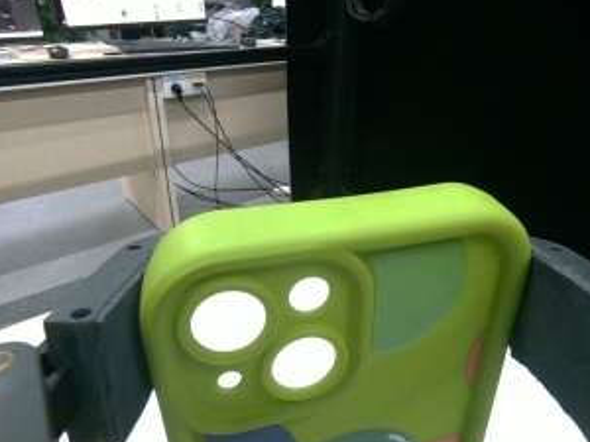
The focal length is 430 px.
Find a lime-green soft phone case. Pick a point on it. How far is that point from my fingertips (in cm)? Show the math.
Where the fingertips would meet: at (340, 252), depth: about 11.2 cm
Lime-green soft phone case: at (329, 305), depth: about 7.3 cm
Forward = object depth - fingertip depth = 7.3 - 11.2 = -3.9 cm
Right of the fingertips: about -0.6 cm
Down from the fingertips: about 0.7 cm
Straight-line distance = sqrt(forward^2 + right^2 + down^2) = sqrt((-3.9)^2 + (-0.6)^2 + 0.7^2) = 4.0 cm
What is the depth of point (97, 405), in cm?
6.8
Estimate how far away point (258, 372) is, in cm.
7.5
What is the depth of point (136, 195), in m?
2.020
